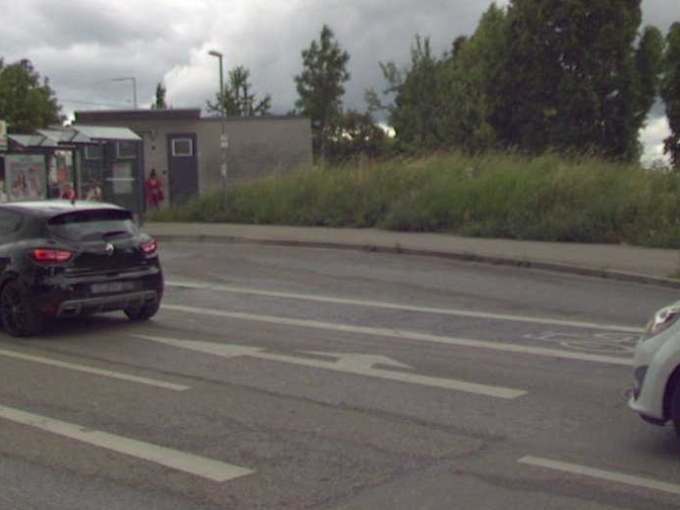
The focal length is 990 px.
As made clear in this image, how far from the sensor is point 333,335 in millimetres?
10119

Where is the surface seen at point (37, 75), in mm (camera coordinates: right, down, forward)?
(-13392, -7721, 43700)

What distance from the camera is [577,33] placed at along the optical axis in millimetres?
32066

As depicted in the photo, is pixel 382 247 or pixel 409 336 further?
pixel 382 247

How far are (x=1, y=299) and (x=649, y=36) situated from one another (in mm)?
27813

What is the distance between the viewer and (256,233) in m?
23.9

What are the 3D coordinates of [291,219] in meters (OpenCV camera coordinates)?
(-1.27, -0.90, 26.13)

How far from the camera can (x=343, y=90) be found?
106ft

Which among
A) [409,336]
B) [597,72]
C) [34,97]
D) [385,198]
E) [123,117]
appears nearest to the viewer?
[409,336]

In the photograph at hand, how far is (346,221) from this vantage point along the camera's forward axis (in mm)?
24799

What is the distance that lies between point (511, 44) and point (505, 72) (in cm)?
102

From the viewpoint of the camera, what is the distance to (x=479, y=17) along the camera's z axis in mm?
43978

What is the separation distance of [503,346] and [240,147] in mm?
27779

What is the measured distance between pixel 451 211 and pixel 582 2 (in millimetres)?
13531

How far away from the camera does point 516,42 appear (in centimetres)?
3356

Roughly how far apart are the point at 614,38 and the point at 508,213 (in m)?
13.5

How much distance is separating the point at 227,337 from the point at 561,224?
10.5 meters

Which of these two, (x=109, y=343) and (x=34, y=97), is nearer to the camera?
(x=109, y=343)

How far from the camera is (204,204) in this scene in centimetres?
3050

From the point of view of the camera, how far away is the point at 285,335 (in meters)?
10.3

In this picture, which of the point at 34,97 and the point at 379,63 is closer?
the point at 379,63

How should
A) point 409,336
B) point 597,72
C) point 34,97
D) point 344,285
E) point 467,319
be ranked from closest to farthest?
point 409,336 → point 467,319 → point 344,285 → point 597,72 → point 34,97

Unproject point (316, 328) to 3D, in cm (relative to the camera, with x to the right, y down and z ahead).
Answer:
(-24, 76, 1065)
